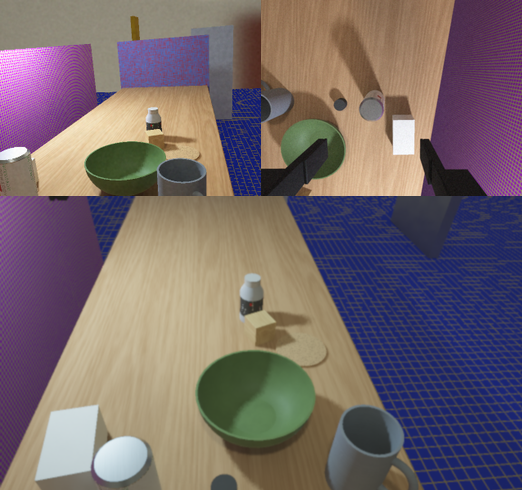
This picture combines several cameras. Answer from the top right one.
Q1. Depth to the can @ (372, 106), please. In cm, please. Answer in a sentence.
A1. Relative to the camera, the can @ (372, 106) sits at a depth of 38.6 centimetres.

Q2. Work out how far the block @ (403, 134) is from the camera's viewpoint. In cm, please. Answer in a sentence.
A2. From the viewpoint of this photo, the block @ (403, 134) is 48.2 centimetres away.

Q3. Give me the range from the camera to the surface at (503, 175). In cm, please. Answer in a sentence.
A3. The camera sees the surface at (503, 175) at a depth of 49.7 centimetres.

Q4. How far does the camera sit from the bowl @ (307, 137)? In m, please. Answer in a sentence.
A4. Along the camera's viewing axis, the bowl @ (307, 137) is 0.526 metres out.

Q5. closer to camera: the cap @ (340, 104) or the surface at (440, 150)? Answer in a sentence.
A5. Out of the cap @ (340, 104) and the surface at (440, 150), closest to the camera is the cap @ (340, 104).

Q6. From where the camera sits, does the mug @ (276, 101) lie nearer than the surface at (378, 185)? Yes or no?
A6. Yes

